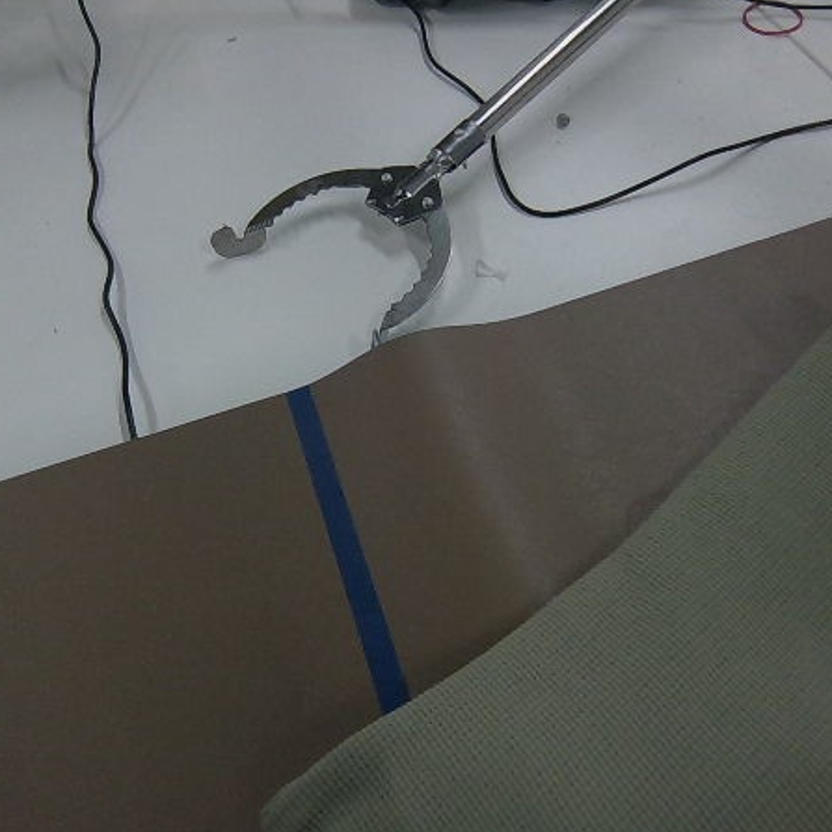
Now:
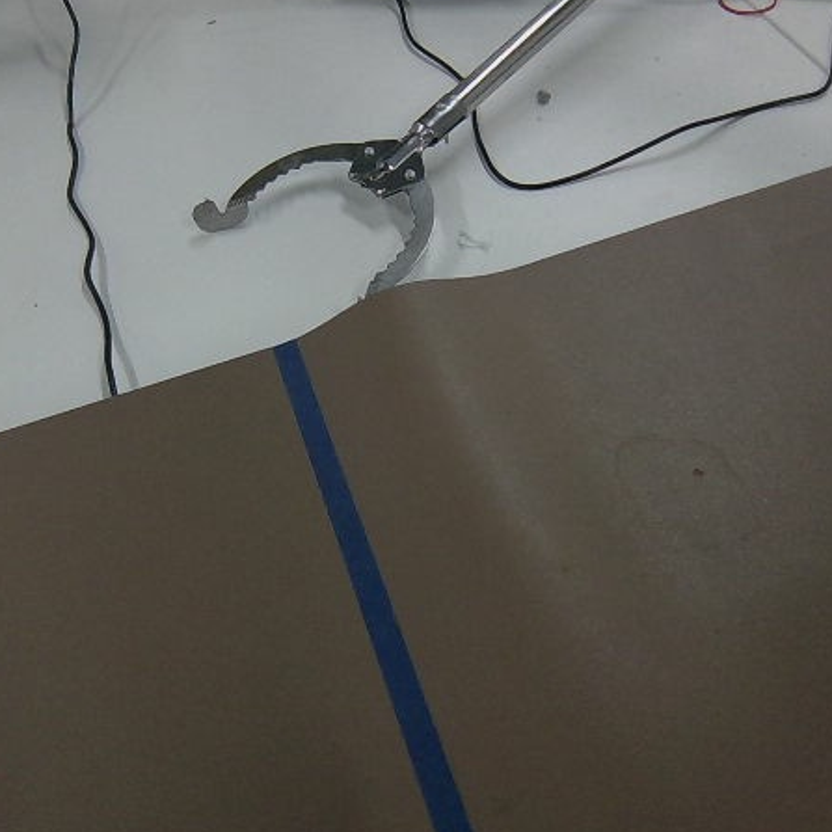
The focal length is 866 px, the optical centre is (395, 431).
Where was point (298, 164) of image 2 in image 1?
[316, 190]
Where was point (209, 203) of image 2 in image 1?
[227, 229]
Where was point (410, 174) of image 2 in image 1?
[427, 201]
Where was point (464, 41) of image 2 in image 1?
[485, 62]
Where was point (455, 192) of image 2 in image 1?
[472, 219]
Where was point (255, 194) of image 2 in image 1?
[273, 220]
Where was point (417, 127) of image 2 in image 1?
[435, 153]
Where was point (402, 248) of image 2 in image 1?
[419, 278]
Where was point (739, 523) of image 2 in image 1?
[750, 587]
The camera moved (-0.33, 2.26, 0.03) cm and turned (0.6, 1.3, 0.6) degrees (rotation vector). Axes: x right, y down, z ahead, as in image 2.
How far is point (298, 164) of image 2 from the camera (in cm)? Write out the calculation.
In image 1: (316, 190)
Lens distortion: small
Corrected for the turn = (316, 190) rotated by (-0.6, -1.3, -0.6) degrees = (294, 200)
Disparity in y = 200 - 164 = 36 px
Pixels from centre = 200 - 431 = -231 px
Depth = (focal length · move down - pixels from centre · move ahead) / disparity = (866 · 2.26 - (-231) · 0.03) / 36 = (1957.16 - (-6.93)) / 36 = 1964.09 / 36 = 54.6 cm
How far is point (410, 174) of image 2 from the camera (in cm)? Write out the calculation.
In image 1: (427, 201)
Lens distortion: small
Corrected for the turn = (427, 201) rotated by (-0.6, -1.3, -0.6) degrees = (405, 211)
Disparity in y = 211 - 174 = 37 px
Pixels from centre = 211 - 431 = -220 px
Depth = (focal length · move down - pixels from centre · move ahead) / disparity = (866 · 2.26 - (-220) · 0.03) / 37 = (1957.16 - (-6.6)) / 37 = 1963.76 / 37 = 53.1 cm
